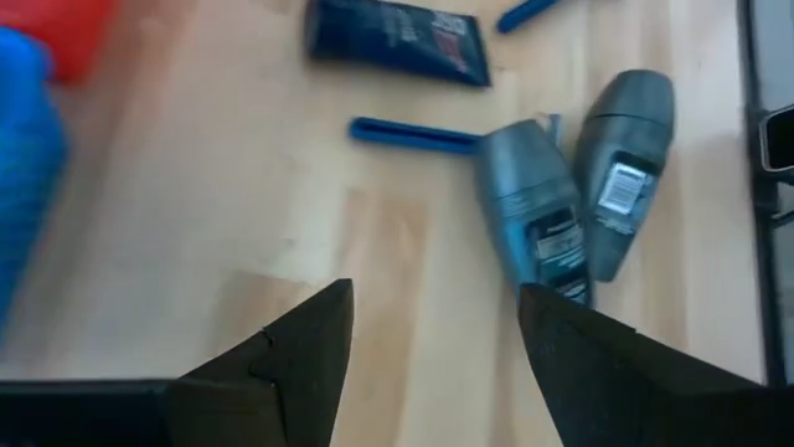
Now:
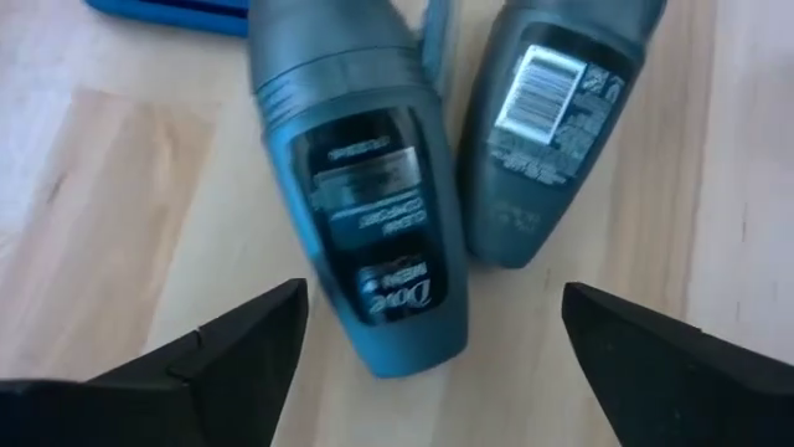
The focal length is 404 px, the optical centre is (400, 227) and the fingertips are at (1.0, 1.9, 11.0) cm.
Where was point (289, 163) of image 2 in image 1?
[522, 237]
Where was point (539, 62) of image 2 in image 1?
[621, 172]
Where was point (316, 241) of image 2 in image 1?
[533, 276]
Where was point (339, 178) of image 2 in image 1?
[549, 242]
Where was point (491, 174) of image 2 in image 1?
[598, 231]
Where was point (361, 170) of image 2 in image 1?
[559, 238]
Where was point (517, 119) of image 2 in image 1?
[611, 201]
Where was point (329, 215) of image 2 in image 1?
[542, 262]
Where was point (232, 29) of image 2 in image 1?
[441, 148]
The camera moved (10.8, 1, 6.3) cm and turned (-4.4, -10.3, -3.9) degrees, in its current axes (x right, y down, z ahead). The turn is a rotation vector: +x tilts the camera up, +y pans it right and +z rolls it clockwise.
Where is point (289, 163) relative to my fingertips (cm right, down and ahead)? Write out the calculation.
Match in image 1: (522, 237)
Lens distortion: small
Corrected for the turn = (522, 237) rotated by (4.4, 10.3, 3.9) degrees = (607, 217)
Disparity in x = 607 - 289 = 318 px
Pixels from centre = 607 - 400 = 207 px
Depth = (focal length * move right - pixels from centre * move ahead) / disparity = (404 * 10.8 - 207 * 6.3) / 318 = (4363.2 - 1304.1) / 318 = 3059.1 / 318 = 9.6 cm
Right of the camera = (x - centre x) * depth / focal length = (289 - 400) * 9.6 / 404 = -2.6 cm
Down from the camera = (y - centre y) * depth / focal length = (163 - 227) * 9.6 / 404 = -1.5 cm
Offset = (right, down, depth) - fingertips = (-2.6, -1.5, 9.6) - (1.0, 1.9, 11.0) = (-3.6, -3.4, -1.4) cm
Would the fingertips close on that exact spot? no
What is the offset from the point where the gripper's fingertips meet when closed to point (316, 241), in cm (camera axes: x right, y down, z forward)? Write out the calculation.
Match in image 1: (533, 276)
Lens distortion: small
Corrected for the turn = (533, 276) rotated by (4.4, 10.3, 3.9) degrees = (615, 259)
Disparity in x = 615 - 316 = 299 px
Pixels from centre = 615 - 400 = 215 px
Depth = (focal length * move right - pixels from centre * move ahead) / disparity = (404 * 10.8 - 215 * 6.3) / 299 = (4363.2 - 1354.5) / 299 = 3008.7 / 299 = 10.1 cm
Right of the camera = (x - centre x) * depth / focal length = (316 - 400) * 10.1 / 404 = -2.1 cm
Down from the camera = (y - centre y) * depth / focal length = (241 - 227) * 10.1 / 404 = 0.4 cm
Offset = (right, down, depth) - fingertips = (-2.1, 0.4, 10.1) - (1.0, 1.9, 11.0) = (-3.1, -1.5, -0.9) cm
Would the fingertips close on that exact spot? maybe
